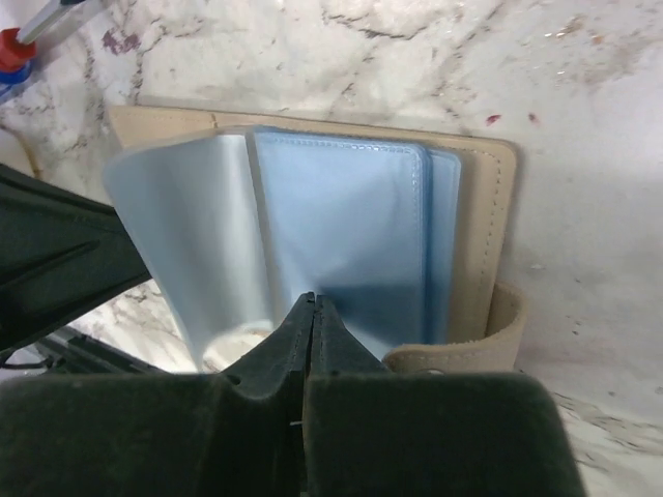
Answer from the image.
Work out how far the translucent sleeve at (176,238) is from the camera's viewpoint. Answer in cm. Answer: About 14.1 cm.
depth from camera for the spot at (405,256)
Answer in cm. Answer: About 11.8 cm.
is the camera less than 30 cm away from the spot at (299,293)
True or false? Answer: True.
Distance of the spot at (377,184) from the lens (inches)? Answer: About 4.5 in.
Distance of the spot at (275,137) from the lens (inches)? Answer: About 5.2 in.
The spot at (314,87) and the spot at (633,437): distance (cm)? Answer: About 13.9 cm.
